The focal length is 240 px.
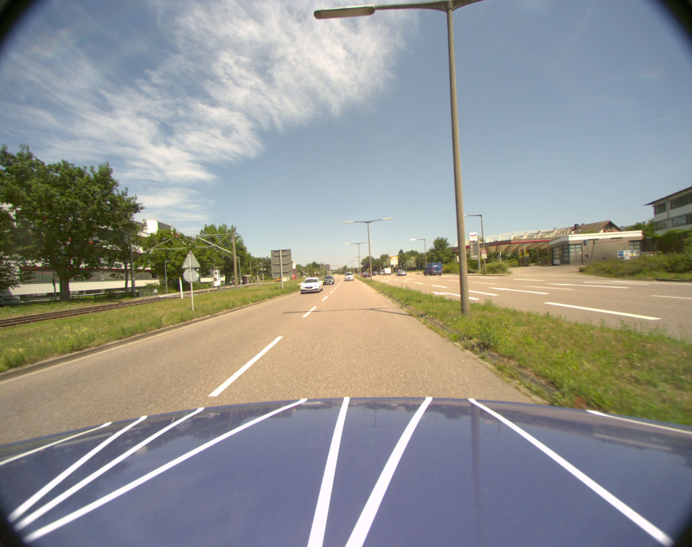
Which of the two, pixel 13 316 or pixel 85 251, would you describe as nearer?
pixel 13 316

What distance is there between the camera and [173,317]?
9.71 meters

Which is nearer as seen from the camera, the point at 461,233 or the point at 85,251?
the point at 461,233

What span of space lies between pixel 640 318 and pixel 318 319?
940cm

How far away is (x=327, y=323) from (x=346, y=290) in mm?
15535

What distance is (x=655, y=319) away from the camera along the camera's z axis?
6307 millimetres

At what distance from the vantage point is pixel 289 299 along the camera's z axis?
18.3 meters

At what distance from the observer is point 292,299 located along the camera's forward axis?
719 inches

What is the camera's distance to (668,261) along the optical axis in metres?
15.7

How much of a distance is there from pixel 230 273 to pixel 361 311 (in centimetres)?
6123

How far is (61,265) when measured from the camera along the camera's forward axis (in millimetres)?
21691

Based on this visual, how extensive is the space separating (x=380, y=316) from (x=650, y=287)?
1403 cm

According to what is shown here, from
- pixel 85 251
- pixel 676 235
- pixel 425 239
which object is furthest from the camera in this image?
pixel 425 239

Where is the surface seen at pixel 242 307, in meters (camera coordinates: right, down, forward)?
(-5.70, 1.71, 13.26)

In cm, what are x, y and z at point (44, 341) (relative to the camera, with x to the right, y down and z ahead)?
(-811, 173, 650)

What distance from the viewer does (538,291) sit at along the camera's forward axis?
531 inches

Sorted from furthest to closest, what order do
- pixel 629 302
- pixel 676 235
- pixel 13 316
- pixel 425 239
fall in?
pixel 425 239 > pixel 676 235 > pixel 13 316 > pixel 629 302

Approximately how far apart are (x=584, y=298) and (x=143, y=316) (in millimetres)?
19036

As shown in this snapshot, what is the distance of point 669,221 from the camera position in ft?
178

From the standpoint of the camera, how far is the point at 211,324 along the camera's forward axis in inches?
377

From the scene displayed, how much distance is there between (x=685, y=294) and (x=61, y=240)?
4214cm

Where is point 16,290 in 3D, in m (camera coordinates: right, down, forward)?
(-36.65, 1.63, 26.93)

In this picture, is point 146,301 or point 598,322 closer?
point 598,322
